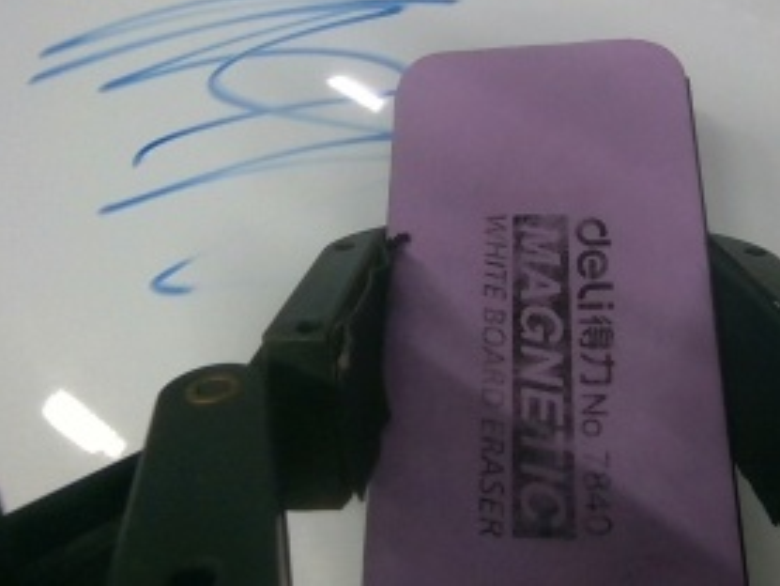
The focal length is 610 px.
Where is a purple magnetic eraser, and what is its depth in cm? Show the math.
Position in the image: (553, 480)
Endpoints: (390, 314), (711, 314)
Size in pixels = 711 - 390 = 321 px
Physical size ≈ 4.4 cm
Distance from the camera = focal length × physical size / size in pixels = 610 × 4.4 / 321 = 8.4 cm
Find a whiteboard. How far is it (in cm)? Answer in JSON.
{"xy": [136, 159], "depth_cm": 14.1}
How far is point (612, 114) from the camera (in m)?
0.09
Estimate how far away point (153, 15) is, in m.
0.15
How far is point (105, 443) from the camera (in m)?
0.12
